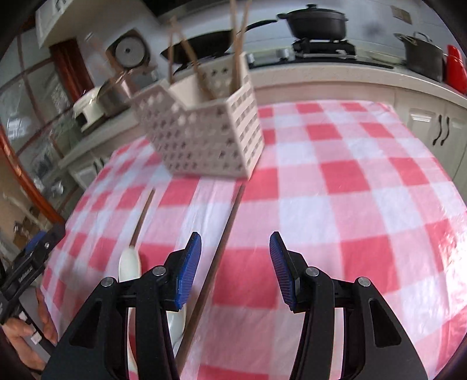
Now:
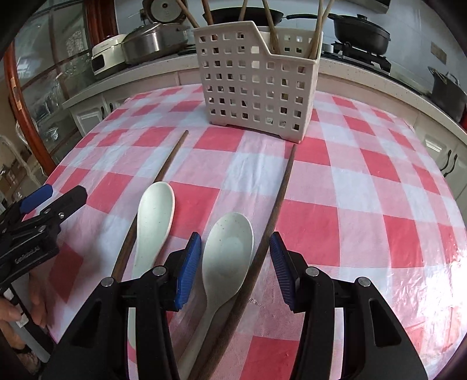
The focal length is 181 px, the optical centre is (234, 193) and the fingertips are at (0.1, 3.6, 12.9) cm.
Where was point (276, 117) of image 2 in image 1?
[217, 162]
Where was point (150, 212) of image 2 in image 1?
[125, 273]
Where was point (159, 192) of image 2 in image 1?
[130, 256]
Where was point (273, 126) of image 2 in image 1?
[218, 171]
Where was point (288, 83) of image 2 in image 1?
[214, 128]
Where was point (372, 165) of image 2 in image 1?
[333, 181]
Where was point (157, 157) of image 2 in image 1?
[132, 220]
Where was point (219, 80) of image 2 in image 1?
[162, 140]
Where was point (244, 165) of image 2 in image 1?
[195, 218]
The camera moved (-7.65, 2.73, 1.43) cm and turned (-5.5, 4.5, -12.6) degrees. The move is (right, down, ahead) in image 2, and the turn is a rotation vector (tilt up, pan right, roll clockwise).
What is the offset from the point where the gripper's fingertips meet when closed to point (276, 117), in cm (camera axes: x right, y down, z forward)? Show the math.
Match in image 1: (217, 162)
Lens distortion: small
Corrected for the turn = (217, 162) rotated by (5.5, -4.5, 12.6) degrees = (211, 139)
Disparity in x = 211 - 276 = -65 px
Pixels from centre = 211 - 234 = -23 px
Depth = (focal length · move right - pixels from centre · move ahead) / disparity = (181 · (-7.65) - (-23) · 1.43) / (-65) = (-1384.65 - (-32.89)) / (-65) = -1351.76 / (-65) = 20.8 cm
Right of the camera ≈ 5.2 cm
Down from the camera ≈ -9.6 cm
Offset = (right, down, depth) - fingertips = (5.2, -9.6, 20.8) - (0.1, 3.6, 12.9) = (5.1, -13.2, 7.9) cm
Between the fingers? no
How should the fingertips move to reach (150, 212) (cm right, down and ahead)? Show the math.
Match in image 1: (125, 273)
Lens distortion: too large to triangulate
Estimated depth ≈ 14.1 cm
Right of the camera ≈ -7.1 cm
Down from the camera ≈ 1.7 cm
Offset = (right, down, depth) - fingertips = (-7.1, 1.7, 14.1) - (0.1, 3.6, 12.9) = (-7.2, -1.9, 1.2) cm
Between the fingers? no
